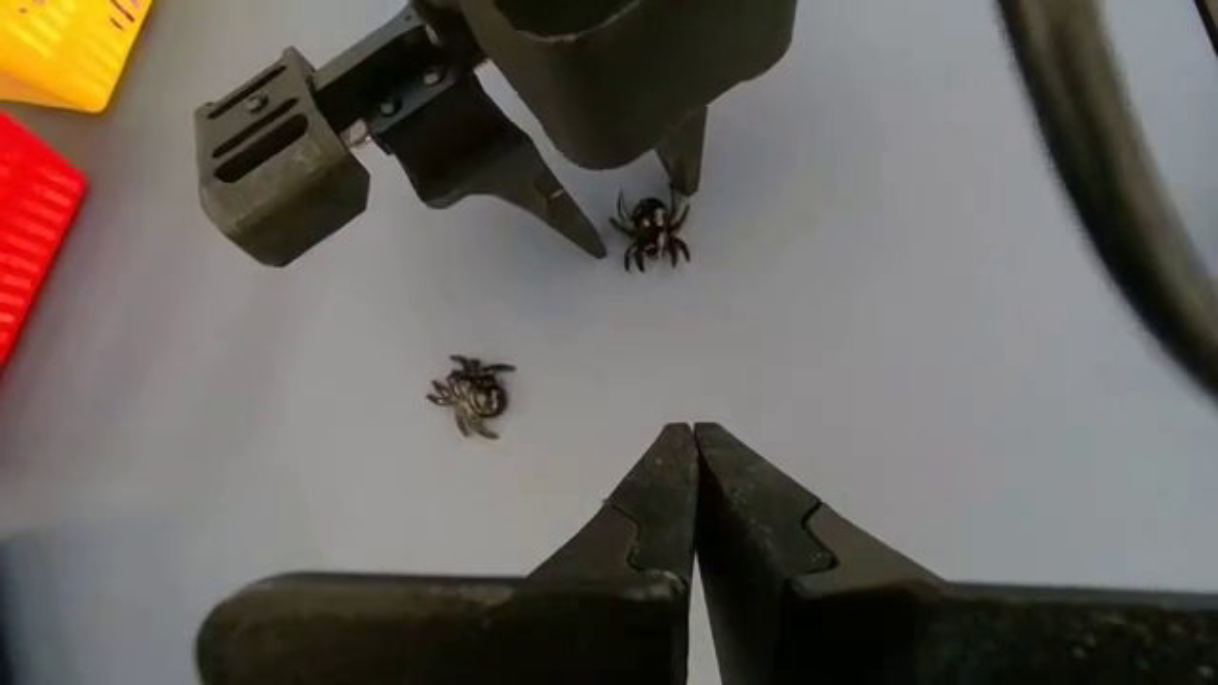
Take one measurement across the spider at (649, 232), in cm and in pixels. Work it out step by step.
True span ≈ 2.4 cm
Edges: (648, 197), (650, 262)
Span in pixels = √((650 − 648)² + (262 − 197)²) = 65 px
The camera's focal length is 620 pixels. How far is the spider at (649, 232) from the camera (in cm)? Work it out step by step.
Depth = focal length × true span ÷ span in pixels = 620 × 2.4 ÷ 65 = 22.9 cm
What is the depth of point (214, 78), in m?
0.256
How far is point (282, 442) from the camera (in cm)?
21.7
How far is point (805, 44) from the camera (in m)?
0.226
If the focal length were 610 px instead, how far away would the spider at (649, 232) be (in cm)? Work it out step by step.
Depth = focal length × true span ÷ span in pixels = 610 × 2.4 ÷ 65 = 22.5 cm
